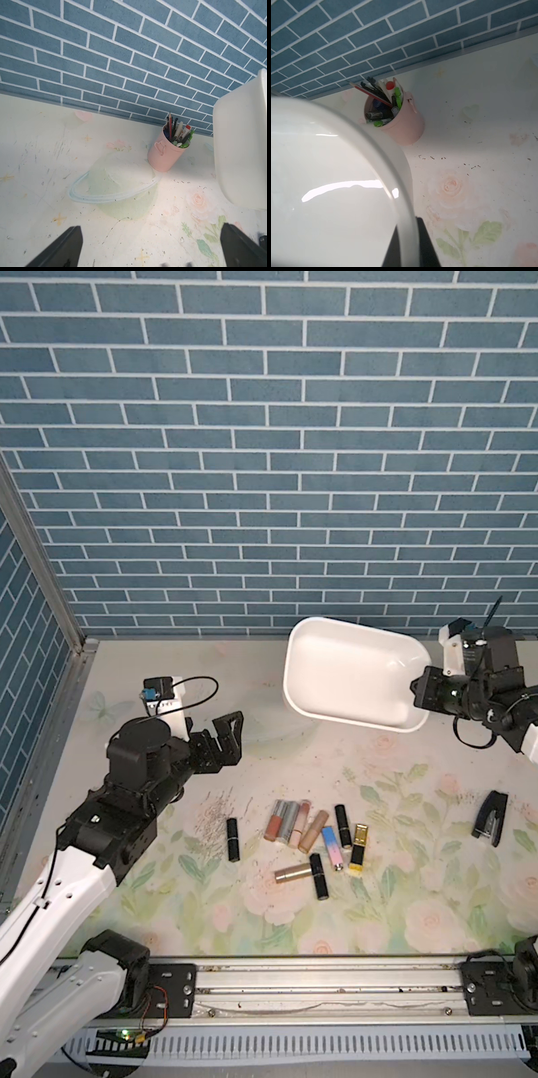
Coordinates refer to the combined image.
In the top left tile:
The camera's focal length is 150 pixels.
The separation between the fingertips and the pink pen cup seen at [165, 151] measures 33.6 centimetres.
